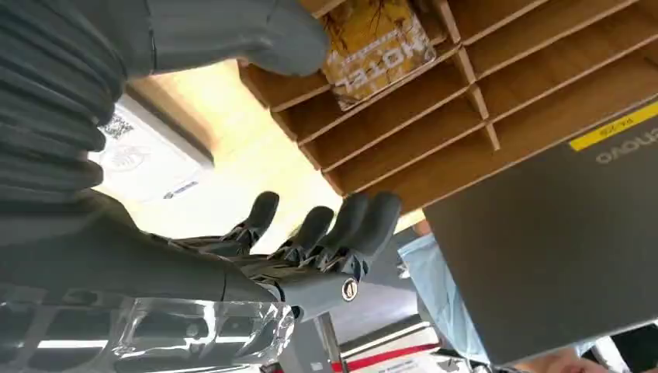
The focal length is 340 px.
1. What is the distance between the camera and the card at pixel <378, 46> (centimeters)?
16.7cm
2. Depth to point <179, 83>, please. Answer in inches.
9.8in
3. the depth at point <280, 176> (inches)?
15.2in
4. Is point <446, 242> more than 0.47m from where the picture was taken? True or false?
False
